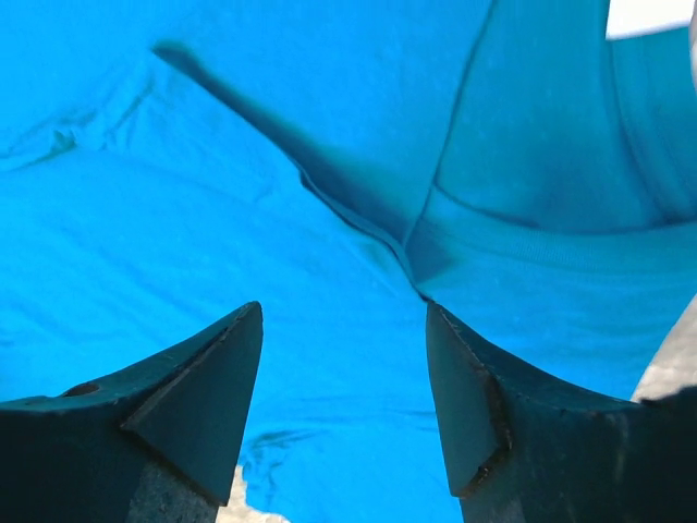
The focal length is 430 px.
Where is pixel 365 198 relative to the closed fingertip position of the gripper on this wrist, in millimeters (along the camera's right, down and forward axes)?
(9, -46, 47)

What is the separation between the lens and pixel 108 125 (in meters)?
0.215

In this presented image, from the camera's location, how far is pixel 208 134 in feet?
0.657

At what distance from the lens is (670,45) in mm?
142

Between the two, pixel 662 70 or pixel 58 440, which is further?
pixel 662 70

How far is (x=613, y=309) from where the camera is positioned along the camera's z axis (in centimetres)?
18.4

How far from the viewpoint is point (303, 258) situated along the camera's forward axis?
220mm

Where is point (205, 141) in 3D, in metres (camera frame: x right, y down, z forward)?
(-0.072, -0.056, 0.202)

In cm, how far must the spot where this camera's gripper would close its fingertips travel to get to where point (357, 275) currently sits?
6.7

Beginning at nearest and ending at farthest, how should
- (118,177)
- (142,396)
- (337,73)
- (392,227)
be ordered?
1. (142,396)
2. (337,73)
3. (392,227)
4. (118,177)

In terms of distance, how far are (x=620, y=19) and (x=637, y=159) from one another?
4.9 cm

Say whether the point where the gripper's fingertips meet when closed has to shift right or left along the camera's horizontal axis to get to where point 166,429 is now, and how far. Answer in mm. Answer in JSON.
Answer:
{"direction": "left", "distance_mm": 29}

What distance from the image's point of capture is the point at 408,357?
22.8 centimetres

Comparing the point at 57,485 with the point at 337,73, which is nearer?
the point at 57,485

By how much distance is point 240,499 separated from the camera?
33.3 cm

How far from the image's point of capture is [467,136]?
17.3 centimetres

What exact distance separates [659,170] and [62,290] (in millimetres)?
340

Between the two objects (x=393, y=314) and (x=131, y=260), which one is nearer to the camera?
(x=393, y=314)

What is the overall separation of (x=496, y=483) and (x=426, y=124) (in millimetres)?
139

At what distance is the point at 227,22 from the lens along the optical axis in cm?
18.0

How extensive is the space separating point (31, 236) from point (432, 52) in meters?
0.268

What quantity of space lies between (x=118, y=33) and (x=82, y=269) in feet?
0.489

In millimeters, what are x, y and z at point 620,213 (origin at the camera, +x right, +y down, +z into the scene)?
(104, -18, 167)

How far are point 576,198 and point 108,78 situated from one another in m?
0.221

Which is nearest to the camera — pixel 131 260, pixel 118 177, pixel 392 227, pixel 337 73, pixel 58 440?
pixel 58 440

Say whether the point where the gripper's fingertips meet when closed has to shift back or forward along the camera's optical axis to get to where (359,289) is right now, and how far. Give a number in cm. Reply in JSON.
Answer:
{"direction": "forward", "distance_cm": 6.9}

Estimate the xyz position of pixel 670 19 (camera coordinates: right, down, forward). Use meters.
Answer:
(0.103, -0.079, 0.140)
